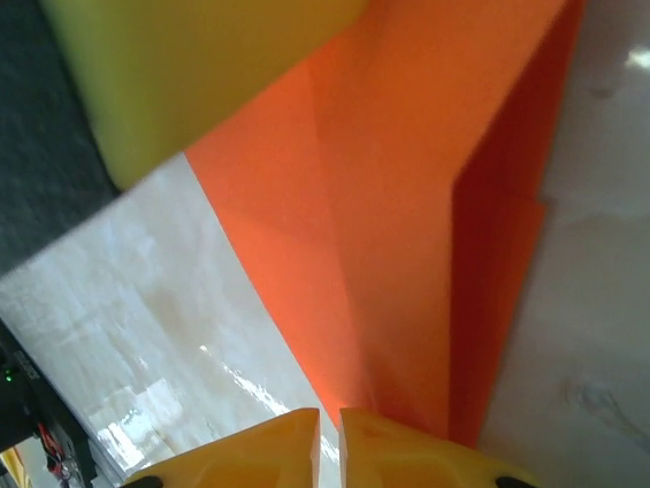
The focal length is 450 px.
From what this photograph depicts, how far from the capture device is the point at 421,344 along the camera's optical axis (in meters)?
0.080

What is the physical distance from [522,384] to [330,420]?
5.4 cm

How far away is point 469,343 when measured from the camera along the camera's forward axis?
0.242ft

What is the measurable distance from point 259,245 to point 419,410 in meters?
0.049

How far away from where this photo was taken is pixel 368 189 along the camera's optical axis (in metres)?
0.077

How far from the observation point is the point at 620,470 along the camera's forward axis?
6.4 cm

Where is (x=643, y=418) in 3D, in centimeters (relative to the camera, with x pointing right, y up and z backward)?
(4.3, -2.4, -6.0)

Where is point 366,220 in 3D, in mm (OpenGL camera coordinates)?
(7, 4, -79)

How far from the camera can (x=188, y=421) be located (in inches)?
6.85

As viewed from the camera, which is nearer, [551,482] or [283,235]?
[551,482]

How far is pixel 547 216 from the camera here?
2.40 inches

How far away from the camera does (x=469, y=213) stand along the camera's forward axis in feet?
0.217

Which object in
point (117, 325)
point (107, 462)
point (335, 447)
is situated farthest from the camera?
point (107, 462)

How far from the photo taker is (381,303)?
0.274ft

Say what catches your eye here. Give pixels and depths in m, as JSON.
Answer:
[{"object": "paper", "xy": [420, 207], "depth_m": 0.071}]

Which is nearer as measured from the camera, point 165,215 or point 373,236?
point 373,236

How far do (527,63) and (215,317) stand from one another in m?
0.105
